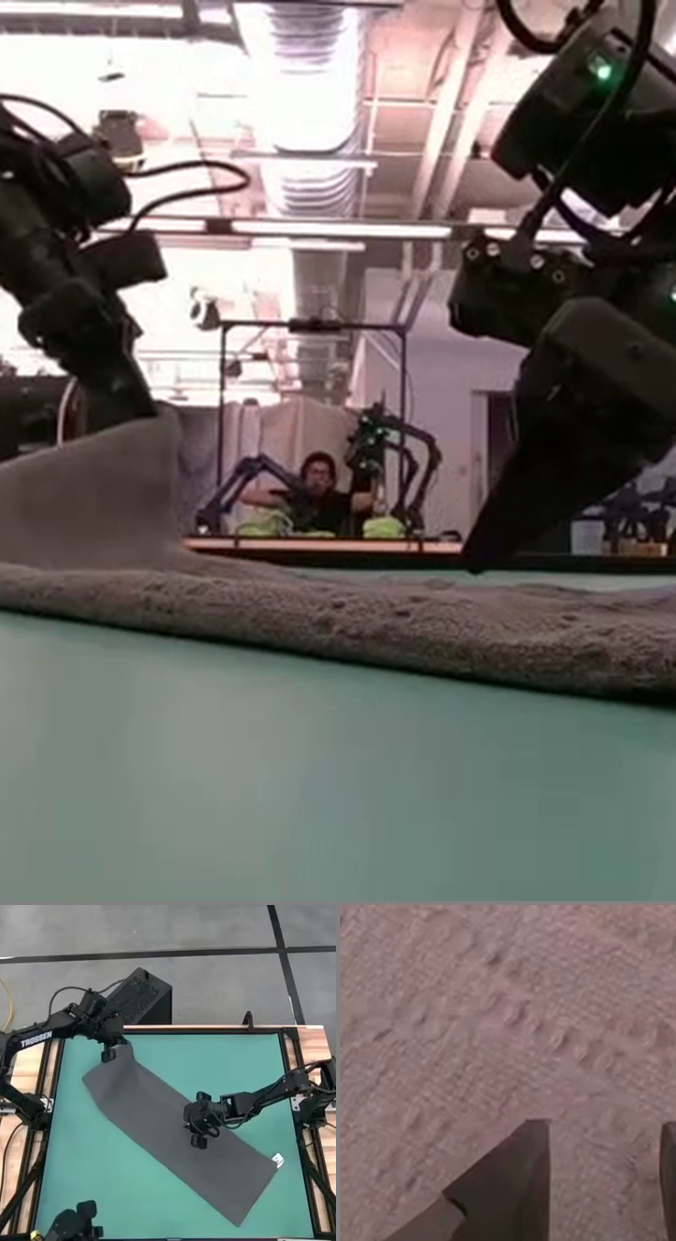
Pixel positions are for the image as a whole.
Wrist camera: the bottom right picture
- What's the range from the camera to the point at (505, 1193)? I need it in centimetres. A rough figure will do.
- 8 centimetres
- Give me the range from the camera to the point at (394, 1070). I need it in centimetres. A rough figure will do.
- 14 centimetres
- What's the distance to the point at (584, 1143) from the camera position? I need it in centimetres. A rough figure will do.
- 13 centimetres
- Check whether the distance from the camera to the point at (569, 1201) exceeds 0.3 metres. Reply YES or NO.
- NO
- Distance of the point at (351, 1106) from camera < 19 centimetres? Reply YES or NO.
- YES
